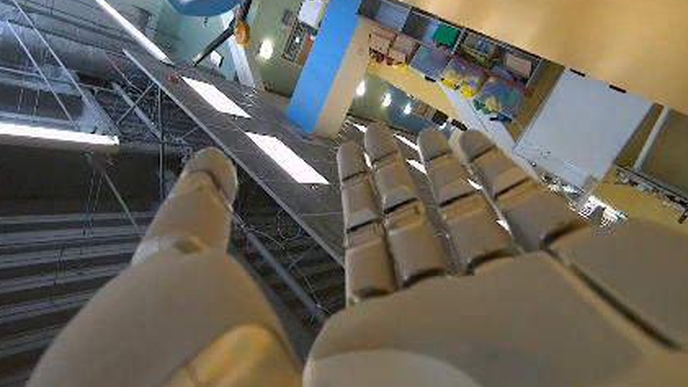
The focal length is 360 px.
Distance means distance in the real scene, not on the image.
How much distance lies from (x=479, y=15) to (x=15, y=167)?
4.423 meters

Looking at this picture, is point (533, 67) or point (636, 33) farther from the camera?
point (533, 67)

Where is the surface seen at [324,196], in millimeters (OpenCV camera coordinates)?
(-223, 27, 3937)

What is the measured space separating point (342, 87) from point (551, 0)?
203.84 inches

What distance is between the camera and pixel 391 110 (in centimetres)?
710.2

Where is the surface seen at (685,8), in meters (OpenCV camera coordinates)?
(0.533, -0.267, 0.582)

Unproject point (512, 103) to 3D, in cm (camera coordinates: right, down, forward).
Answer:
(214.2, -106.6, 470.1)

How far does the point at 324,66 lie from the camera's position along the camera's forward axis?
18.678 feet

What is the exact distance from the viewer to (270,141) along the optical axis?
4649mm

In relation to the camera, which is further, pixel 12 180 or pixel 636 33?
pixel 12 180

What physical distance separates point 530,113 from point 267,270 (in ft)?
13.350

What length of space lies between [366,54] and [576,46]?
5138 millimetres

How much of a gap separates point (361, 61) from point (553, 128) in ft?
9.543

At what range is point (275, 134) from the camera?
4972mm

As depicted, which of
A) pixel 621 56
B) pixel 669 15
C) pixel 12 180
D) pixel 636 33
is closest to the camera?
pixel 669 15

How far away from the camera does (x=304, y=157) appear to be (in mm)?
4699

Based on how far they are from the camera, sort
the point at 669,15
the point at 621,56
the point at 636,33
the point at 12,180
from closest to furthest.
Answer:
the point at 669,15 < the point at 636,33 < the point at 621,56 < the point at 12,180

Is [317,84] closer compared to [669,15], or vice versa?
[669,15]

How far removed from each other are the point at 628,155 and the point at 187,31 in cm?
720.3

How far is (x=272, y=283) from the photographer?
12.154ft

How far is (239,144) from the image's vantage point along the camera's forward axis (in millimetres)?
4097

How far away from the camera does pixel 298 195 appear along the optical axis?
3.671 metres

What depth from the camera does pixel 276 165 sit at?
13.269ft
